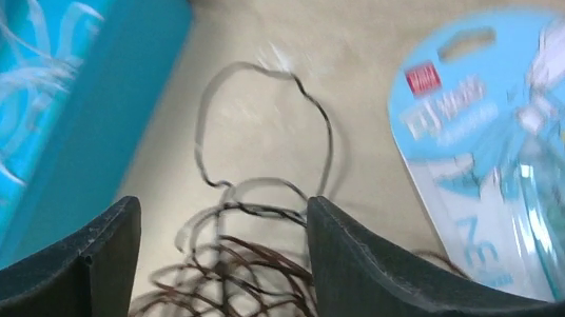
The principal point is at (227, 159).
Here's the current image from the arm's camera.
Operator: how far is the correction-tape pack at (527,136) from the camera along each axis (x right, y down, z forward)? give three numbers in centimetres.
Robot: (11.2, -0.9, 17.0)
